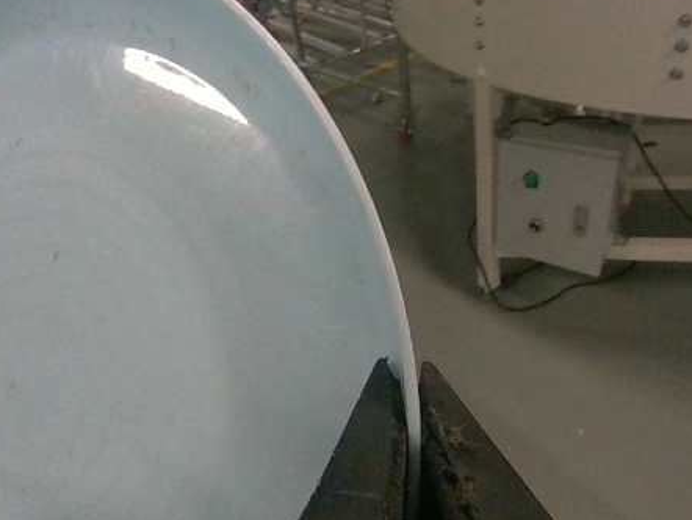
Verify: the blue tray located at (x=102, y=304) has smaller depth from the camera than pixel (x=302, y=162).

no

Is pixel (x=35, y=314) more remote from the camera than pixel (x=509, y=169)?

no

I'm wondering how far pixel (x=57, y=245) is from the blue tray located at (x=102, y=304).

approx. 17 millimetres

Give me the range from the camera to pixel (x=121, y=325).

approx. 128 millimetres

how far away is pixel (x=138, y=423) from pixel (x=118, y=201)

approx. 45 millimetres

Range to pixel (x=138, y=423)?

approx. 126 millimetres

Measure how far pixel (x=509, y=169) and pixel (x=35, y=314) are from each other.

approx. 1348 millimetres

